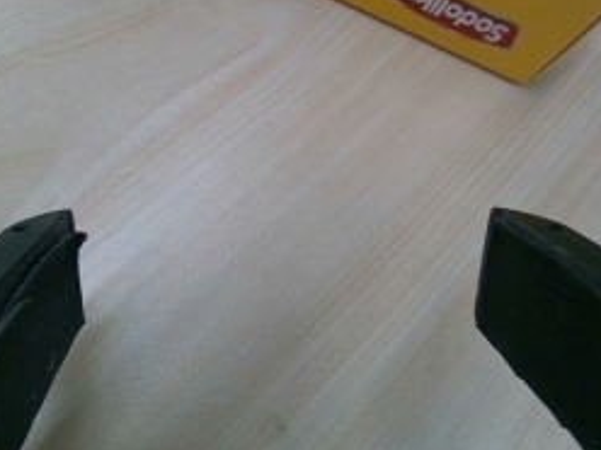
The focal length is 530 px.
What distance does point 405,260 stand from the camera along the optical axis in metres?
0.147

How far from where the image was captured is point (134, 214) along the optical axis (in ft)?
0.423

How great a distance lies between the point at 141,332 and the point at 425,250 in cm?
7.9

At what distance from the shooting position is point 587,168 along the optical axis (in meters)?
0.178

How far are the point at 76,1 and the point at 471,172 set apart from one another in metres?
0.128

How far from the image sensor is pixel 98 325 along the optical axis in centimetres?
11.7

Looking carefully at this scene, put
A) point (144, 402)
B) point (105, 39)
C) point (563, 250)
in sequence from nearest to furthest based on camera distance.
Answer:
point (563, 250) < point (144, 402) < point (105, 39)

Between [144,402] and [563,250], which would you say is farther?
[144,402]

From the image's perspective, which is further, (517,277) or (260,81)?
(260,81)

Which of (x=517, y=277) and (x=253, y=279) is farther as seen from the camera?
(x=253, y=279)

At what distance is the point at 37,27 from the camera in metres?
0.139

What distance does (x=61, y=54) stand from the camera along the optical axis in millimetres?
138

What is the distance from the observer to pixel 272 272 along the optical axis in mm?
135

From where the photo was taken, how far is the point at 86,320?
11.6 cm

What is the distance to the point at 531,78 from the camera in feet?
0.588

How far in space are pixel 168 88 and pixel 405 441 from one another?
0.110 meters

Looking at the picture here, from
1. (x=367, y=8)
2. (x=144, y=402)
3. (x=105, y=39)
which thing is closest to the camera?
(x=144, y=402)

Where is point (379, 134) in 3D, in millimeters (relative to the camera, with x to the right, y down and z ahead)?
(23, -27, 159)

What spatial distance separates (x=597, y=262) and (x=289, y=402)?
7.2cm

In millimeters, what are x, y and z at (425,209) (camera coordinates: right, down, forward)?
(34, -5, 155)

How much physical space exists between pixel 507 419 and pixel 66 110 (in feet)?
0.454

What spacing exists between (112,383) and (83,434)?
1.2cm

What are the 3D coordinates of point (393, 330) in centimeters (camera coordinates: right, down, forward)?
(2.3, 2.7, 13.9)
